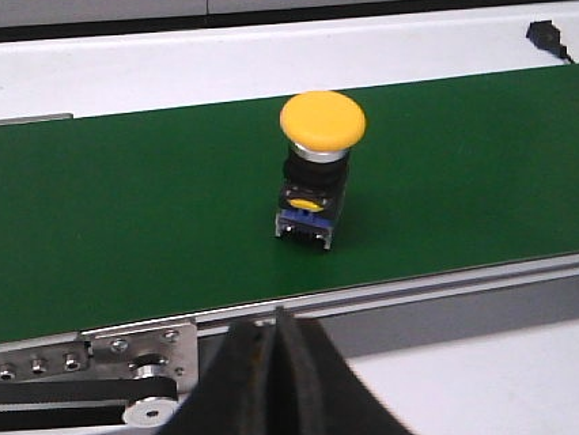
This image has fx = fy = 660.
[request] Pick the nearer of the spot at pixel (x=547, y=103) and the spot at pixel (x=103, y=223).
[reply] Should be the spot at pixel (x=103, y=223).
[request] distance camera the spot at pixel (x=407, y=76)
[reply] The depth is 0.553 metres.
[request] Is the spot at pixel (x=252, y=15) less than 0.25 metres away from where the picture was taken? Answer yes or no.
[reply] no
[request] Need the farther of the spot at pixel (x=405, y=75) and the spot at pixel (x=318, y=113) from the camera.
[reply] Looks like the spot at pixel (x=405, y=75).
